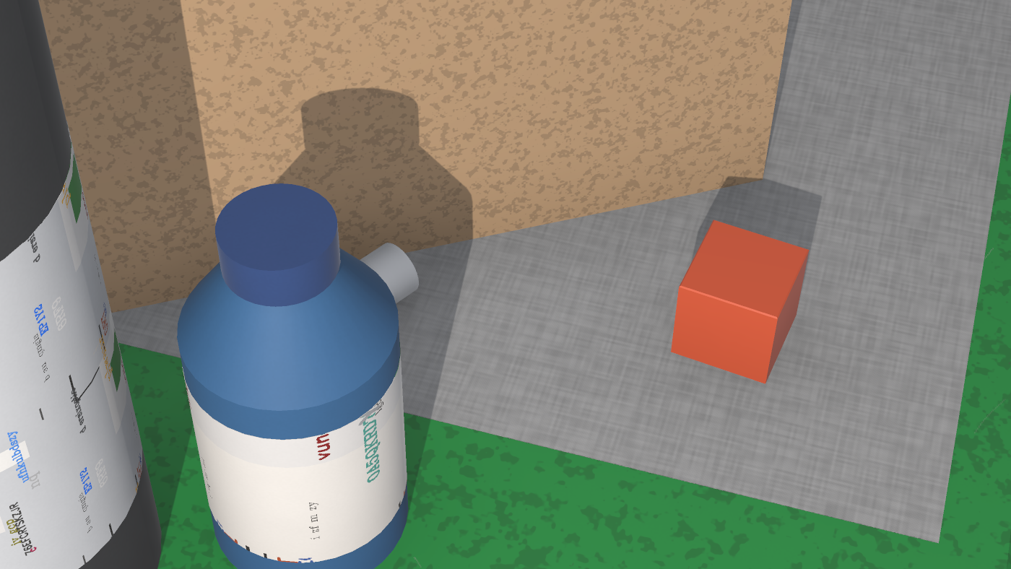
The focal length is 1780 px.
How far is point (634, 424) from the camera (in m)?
0.548
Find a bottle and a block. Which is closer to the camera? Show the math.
Bottle: at (295, 390), depth ≈ 44.4 cm
Block: at (739, 300), depth ≈ 54.1 cm
Comparison: 44.4 < 54.1
Closer to the camera: bottle
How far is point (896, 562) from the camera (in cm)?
51.6
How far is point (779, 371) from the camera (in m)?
0.563
